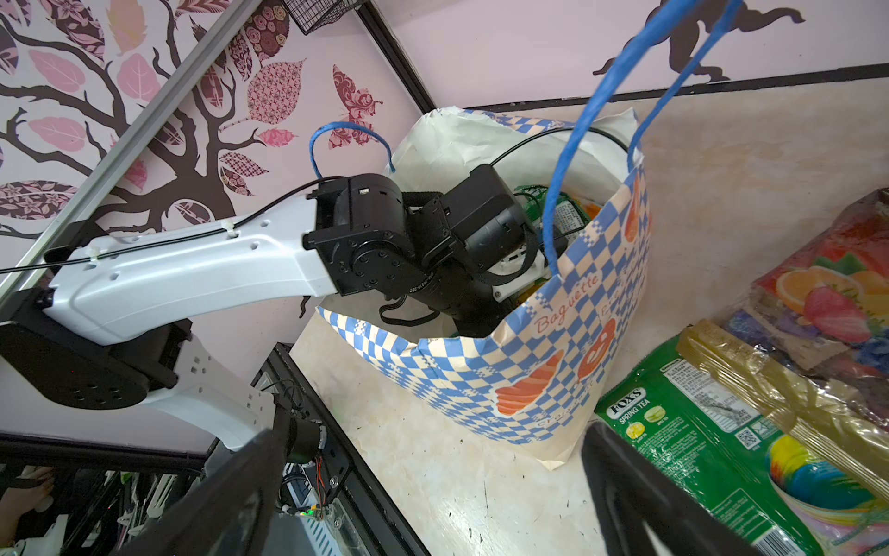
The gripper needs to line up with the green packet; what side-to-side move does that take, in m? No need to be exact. right by 0.23 m
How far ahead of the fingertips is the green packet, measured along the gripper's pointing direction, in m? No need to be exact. 0.13 m
